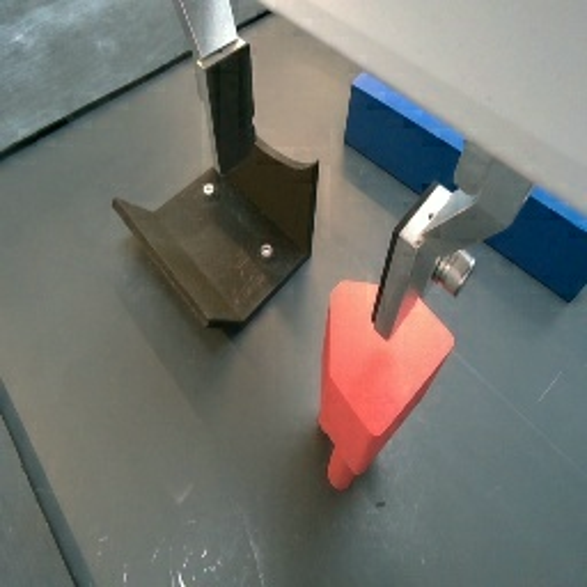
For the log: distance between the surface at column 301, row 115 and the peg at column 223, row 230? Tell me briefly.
15.4 centimeters or so.
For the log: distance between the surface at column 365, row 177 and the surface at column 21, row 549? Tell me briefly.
32.7 centimeters or so.
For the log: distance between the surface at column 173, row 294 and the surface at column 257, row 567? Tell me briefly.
16.0 centimeters or so.
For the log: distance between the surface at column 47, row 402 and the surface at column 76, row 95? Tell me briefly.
26.1 centimeters or so.
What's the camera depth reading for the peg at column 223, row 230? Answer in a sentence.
The depth is 30.5 centimeters.
